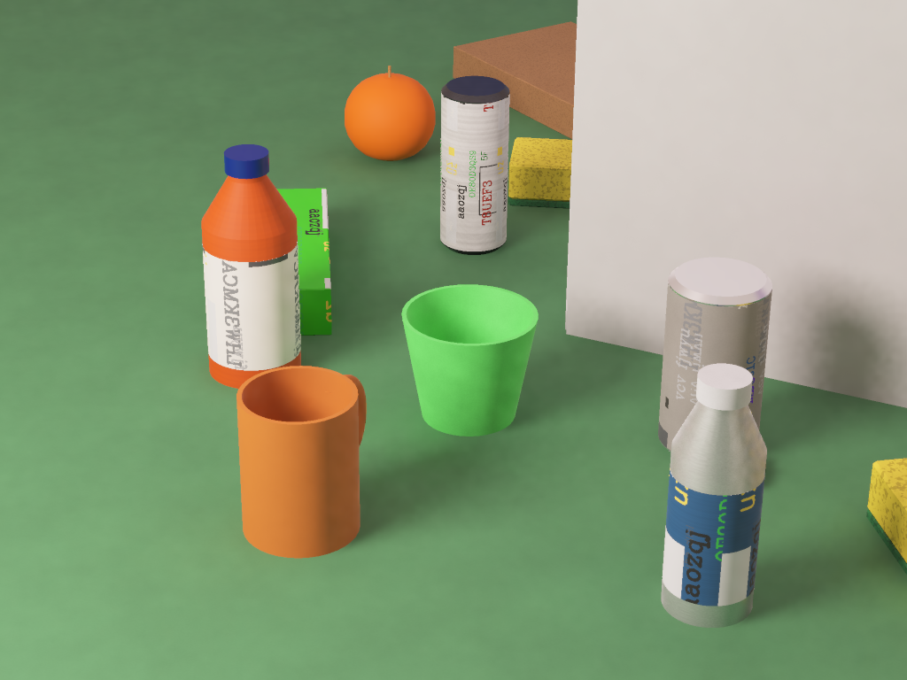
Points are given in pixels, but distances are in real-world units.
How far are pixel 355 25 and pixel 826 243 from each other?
2.847ft

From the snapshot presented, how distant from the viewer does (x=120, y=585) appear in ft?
3.81

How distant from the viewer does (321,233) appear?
59.64 inches

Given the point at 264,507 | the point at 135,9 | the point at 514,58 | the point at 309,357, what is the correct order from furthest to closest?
1. the point at 135,9
2. the point at 514,58
3. the point at 309,357
4. the point at 264,507

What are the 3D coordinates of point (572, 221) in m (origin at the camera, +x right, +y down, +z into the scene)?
(0.085, -0.084, 1.410)

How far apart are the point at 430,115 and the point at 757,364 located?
21.59 inches

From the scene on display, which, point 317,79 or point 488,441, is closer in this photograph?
point 488,441

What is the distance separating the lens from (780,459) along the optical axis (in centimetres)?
129.4

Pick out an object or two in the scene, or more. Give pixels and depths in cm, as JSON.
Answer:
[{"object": "mug", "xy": [300, 459], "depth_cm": 115.6}, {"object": "bottle", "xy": [250, 272], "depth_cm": 133.1}]

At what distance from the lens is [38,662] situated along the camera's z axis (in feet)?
3.59

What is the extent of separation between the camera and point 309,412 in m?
1.22

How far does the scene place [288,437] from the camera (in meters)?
1.15

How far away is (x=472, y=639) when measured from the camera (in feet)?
3.66

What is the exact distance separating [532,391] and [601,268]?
0.11 m

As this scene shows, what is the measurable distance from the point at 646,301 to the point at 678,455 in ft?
1.08

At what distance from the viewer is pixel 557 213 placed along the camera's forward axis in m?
1.65

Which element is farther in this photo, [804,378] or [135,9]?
[135,9]

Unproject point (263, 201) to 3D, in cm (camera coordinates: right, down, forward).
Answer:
(-12.7, -9.3, 132.5)
